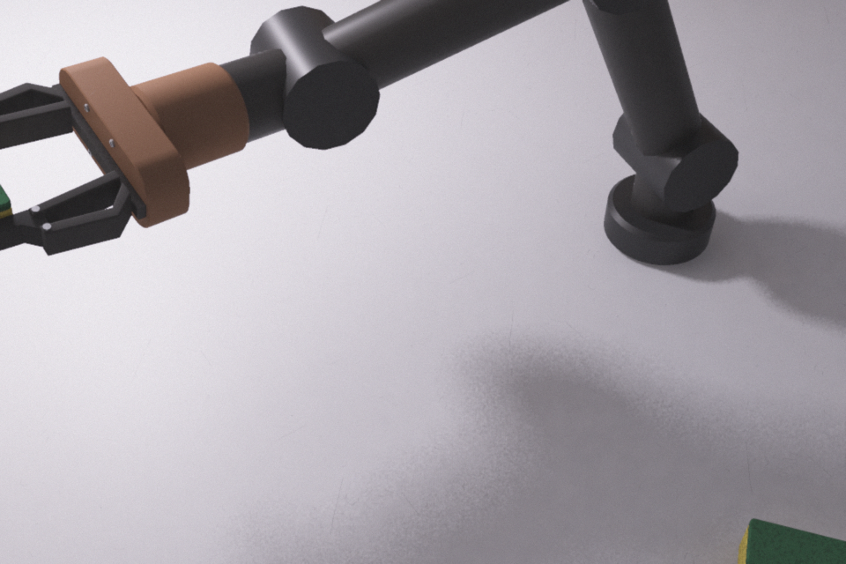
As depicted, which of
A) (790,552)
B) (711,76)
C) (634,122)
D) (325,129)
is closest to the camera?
(790,552)

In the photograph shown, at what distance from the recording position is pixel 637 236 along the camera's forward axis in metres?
0.848

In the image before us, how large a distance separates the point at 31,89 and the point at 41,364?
0.250m

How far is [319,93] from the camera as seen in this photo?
2.211ft

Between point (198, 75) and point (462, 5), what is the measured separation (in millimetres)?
179

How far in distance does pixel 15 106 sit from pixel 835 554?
0.598 metres

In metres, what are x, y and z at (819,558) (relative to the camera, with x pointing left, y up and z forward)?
(-0.252, -0.176, 0.629)

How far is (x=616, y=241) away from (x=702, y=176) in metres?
0.101

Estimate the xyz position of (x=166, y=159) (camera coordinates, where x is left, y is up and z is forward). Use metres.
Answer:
(0.156, 0.074, 0.602)

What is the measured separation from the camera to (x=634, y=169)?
2.735 feet

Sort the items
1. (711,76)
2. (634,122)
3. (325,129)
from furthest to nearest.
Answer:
(711,76)
(634,122)
(325,129)

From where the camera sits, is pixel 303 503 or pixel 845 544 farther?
pixel 303 503

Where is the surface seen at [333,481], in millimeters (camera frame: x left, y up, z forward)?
(64, -144, 712)

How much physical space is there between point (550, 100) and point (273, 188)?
0.311 metres

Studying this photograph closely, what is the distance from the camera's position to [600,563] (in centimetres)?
66.6

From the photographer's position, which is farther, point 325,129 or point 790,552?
point 325,129

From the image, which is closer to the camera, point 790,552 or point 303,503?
point 790,552

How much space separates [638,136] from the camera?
2.591ft

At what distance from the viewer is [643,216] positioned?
2.814ft

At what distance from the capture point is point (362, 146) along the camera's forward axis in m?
0.985

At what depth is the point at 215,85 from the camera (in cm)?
64.2

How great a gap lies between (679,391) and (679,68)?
246mm

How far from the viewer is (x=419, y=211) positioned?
91.6 cm
